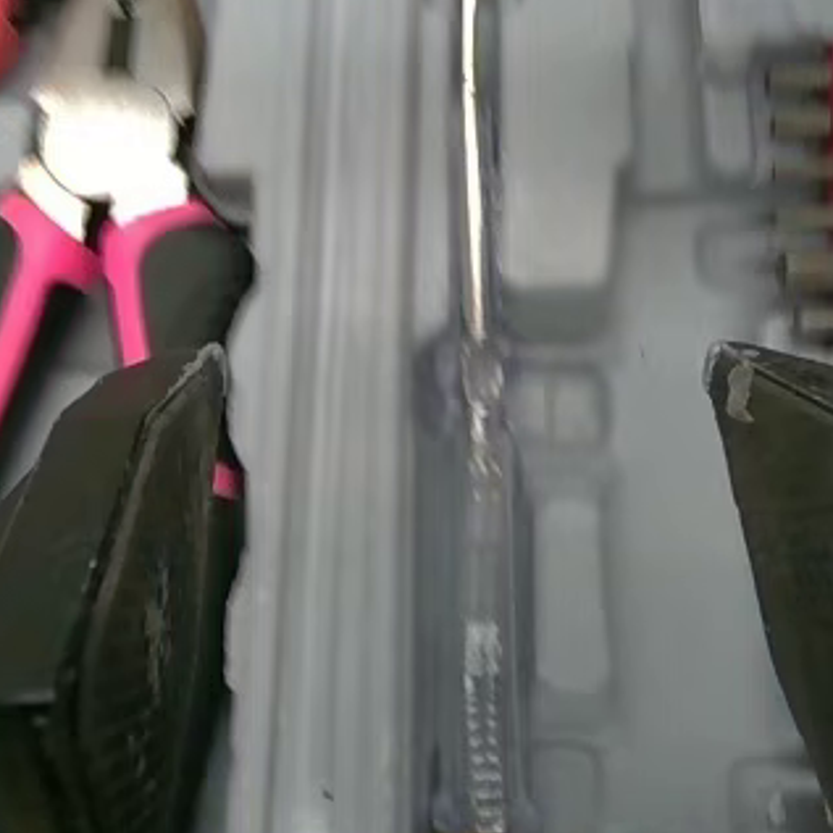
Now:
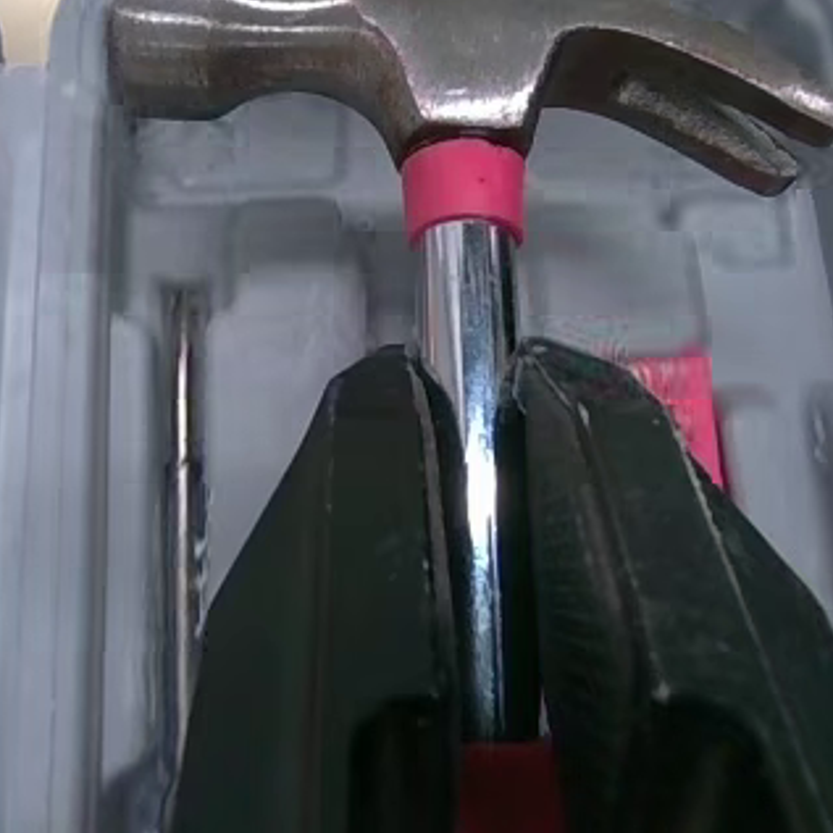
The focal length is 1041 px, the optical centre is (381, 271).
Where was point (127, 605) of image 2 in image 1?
[435, 214]
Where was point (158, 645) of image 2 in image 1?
[459, 249]
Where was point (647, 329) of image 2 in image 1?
out of view
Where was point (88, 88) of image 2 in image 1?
out of view
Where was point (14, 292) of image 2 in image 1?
out of view
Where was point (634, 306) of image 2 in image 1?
out of view
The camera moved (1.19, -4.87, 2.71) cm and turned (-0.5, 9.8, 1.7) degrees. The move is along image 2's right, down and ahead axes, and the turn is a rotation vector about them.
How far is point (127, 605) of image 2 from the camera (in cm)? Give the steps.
Match in image 1: (435, 214)
Lens distortion: small
Corrected for the turn = (435, 214) rotated by (0.5, -9.8, -1.7) degrees = (254, 206)
Parallax in y = 206 - 605 = -399 px
Pixels from centre = 206 - 271 = -65 px
Depth = (focal length × move down - pixels from centre × move ahead) / parallax = (1041 × (-4.87) - (-65) × 2.71) / (-399) = (-5069.67 - (-176.15)) / (-399) = -4893.52 / (-399) = 12.3 cm
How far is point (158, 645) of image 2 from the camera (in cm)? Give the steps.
Match in image 1: (459, 249)
Lens distortion: small
Corrected for the turn = (459, 249) rotated by (0.5, -9.8, -1.7) degrees = (280, 240)
Parallax in y = 240 - 645 = -405 px
Pixels from centre = 240 - 271 = -31 px
Depth = (focal length × move down - pixels from centre × move ahead) / parallax = (1041 × (-4.87) - (-31) × 2.71) / (-405) = (-5069.67 - (-84.01)) / (-405) = -4985.66 / (-405) = 12.3 cm
